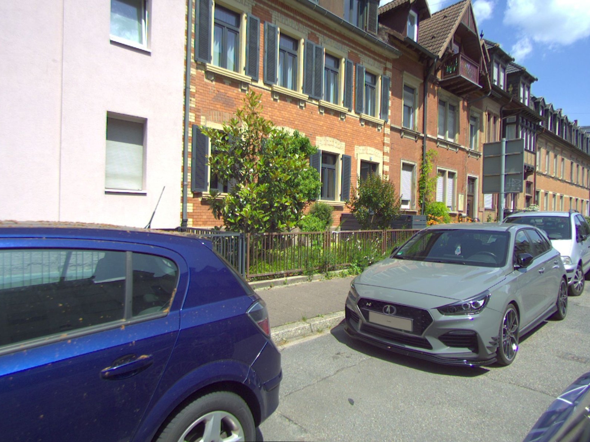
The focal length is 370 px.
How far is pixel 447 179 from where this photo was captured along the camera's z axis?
18.2 m

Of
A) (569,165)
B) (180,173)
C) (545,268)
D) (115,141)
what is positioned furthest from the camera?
(569,165)

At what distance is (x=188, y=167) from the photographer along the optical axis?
897cm

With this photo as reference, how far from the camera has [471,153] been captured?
2002 cm

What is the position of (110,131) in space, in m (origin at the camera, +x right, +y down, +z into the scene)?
(-4.09, -1.91, 7.87)

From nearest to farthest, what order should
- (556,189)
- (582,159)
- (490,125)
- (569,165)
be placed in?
1. (490,125)
2. (556,189)
3. (569,165)
4. (582,159)

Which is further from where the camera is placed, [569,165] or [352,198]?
[569,165]

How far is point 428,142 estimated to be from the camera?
55.2 ft

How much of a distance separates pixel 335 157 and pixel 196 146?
5.62m

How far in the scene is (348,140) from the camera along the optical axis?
43.5ft

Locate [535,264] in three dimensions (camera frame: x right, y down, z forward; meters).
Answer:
(2.98, 0.52, 4.74)

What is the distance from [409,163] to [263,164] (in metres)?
10.6

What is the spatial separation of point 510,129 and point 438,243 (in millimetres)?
21168

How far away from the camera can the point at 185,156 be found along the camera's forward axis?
873cm

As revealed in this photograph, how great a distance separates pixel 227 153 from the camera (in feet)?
26.6

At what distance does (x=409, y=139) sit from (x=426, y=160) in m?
1.40

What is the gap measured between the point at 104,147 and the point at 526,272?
7.70 metres

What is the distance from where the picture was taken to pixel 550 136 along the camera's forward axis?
30.2 m

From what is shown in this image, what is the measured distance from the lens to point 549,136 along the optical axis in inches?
1184

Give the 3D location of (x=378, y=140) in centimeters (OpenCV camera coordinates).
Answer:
(324, -303, 1449)

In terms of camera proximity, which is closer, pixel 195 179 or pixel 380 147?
pixel 195 179

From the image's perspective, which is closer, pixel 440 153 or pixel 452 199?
pixel 440 153

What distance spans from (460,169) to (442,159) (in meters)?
2.06
